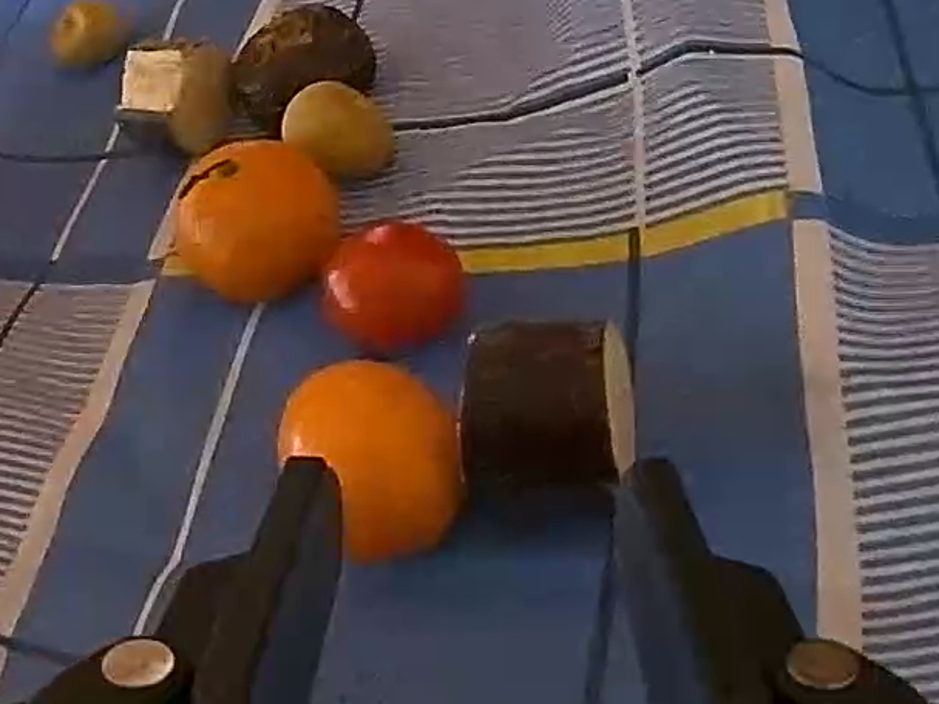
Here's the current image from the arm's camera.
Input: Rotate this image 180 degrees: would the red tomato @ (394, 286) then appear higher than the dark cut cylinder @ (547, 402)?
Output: no
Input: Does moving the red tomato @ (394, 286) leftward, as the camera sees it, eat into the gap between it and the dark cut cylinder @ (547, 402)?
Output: no
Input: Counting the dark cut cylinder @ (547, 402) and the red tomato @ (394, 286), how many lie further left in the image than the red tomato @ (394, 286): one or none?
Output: none
